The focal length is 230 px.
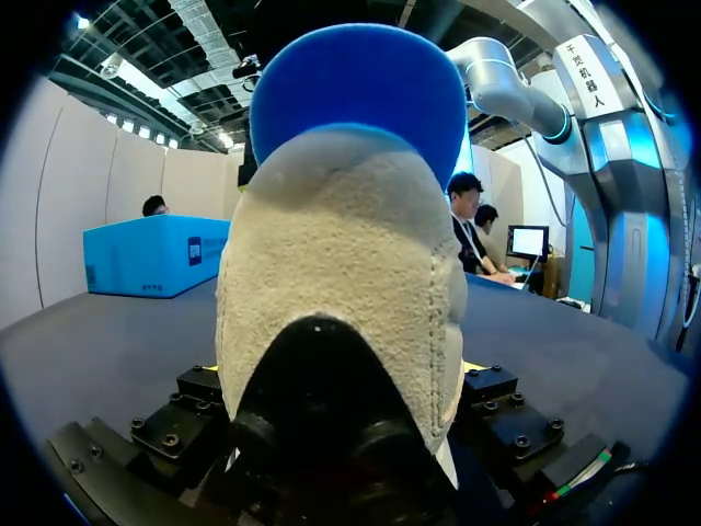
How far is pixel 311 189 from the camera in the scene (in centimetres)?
6.1

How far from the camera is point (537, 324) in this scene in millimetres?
204

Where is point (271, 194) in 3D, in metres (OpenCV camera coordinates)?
(-0.023, -0.021, 0.063)

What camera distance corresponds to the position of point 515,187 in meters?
2.251

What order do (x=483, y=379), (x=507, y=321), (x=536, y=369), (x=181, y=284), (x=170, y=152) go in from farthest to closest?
(x=170, y=152), (x=181, y=284), (x=507, y=321), (x=536, y=369), (x=483, y=379)

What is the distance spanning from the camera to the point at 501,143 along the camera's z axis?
2945mm

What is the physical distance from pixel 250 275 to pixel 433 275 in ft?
0.166

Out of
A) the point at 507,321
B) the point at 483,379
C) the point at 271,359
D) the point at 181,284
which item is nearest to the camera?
the point at 271,359

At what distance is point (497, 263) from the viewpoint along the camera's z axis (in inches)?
65.36

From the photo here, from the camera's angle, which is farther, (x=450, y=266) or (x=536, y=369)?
(x=536, y=369)

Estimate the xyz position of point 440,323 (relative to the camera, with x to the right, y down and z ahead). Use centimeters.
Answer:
(2.6, 1.6, 6.0)

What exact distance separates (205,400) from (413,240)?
0.307ft

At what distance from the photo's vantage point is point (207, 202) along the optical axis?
2.293 m

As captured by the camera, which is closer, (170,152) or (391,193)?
(391,193)

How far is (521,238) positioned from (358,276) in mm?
2688

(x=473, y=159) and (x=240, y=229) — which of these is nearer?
(x=240, y=229)

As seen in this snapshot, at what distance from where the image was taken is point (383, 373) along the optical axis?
2.10 inches

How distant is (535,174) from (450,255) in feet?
11.095

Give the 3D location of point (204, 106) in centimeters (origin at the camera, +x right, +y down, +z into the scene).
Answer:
(-292.2, -325.7, 313.9)

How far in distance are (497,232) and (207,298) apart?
2.671 m

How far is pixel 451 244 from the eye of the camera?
6.7 centimetres

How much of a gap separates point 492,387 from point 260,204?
0.112 metres

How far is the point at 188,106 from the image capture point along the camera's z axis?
9.622 ft
